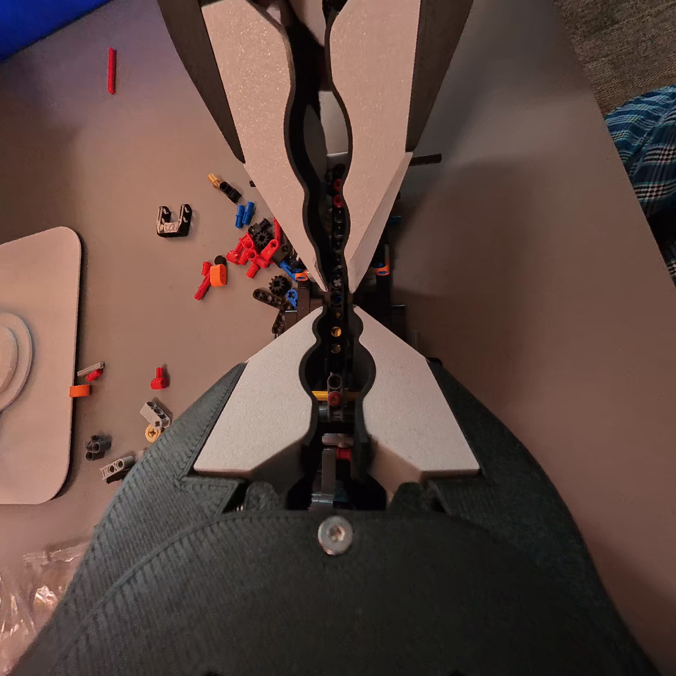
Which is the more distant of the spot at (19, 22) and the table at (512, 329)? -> spot at (19, 22)
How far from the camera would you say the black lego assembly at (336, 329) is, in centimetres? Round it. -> 14
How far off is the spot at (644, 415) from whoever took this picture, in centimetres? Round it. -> 13
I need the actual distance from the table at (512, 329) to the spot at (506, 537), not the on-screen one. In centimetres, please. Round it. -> 13
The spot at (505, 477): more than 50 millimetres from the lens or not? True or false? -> True.
